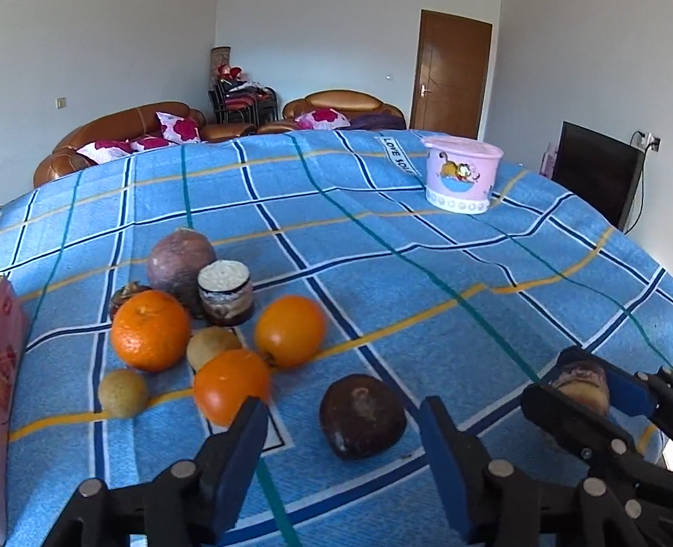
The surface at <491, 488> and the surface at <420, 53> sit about 4499 millimetres from each other.
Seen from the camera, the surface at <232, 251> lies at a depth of 275 millimetres.
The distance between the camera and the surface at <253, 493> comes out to 110 millimetres.
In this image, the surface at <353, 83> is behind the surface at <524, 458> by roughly 3568 millimetres.
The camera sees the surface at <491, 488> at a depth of 61 millimetres.
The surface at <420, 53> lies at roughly 3419 millimetres from the camera.
